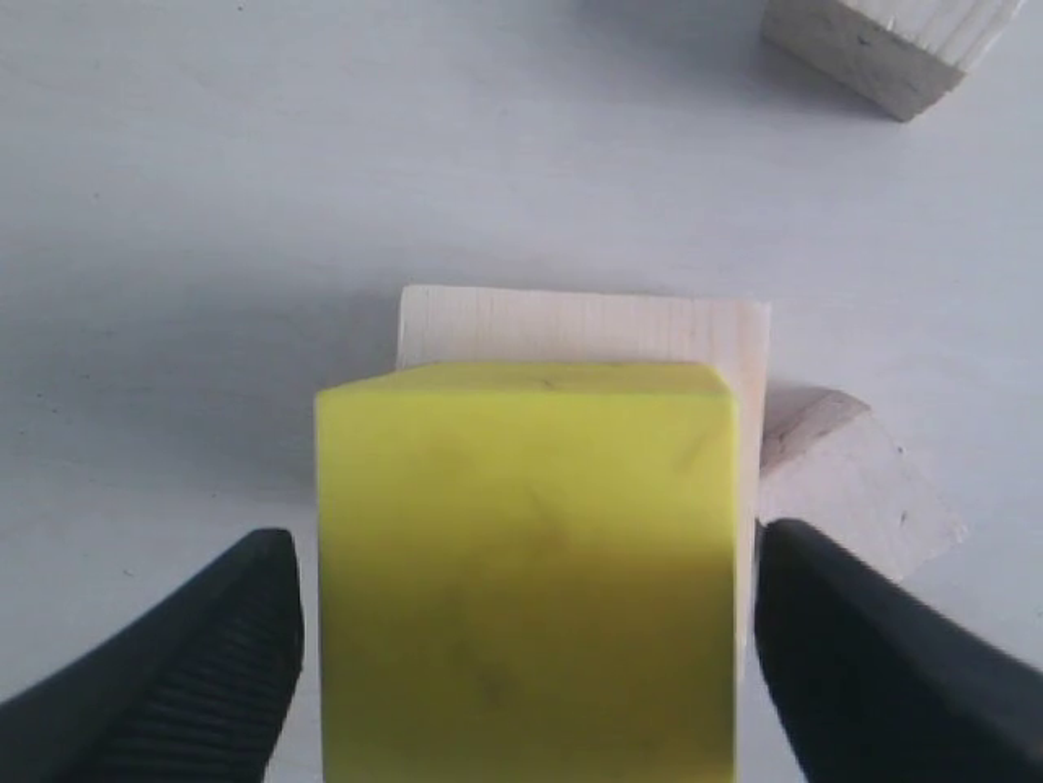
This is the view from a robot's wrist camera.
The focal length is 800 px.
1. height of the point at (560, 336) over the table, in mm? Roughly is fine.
80 mm.
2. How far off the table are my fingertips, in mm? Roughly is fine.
133 mm.
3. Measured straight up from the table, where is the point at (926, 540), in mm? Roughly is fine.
40 mm.
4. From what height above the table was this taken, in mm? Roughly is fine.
248 mm.
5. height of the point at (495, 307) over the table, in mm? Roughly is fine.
79 mm.
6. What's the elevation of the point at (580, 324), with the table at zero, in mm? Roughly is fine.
80 mm.
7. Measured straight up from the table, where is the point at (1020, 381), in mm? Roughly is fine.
0 mm.
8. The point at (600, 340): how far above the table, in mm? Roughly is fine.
80 mm.
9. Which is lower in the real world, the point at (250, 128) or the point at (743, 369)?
The point at (250, 128).
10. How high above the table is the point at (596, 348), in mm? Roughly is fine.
80 mm.
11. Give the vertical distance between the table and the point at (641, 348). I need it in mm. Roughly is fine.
80 mm.
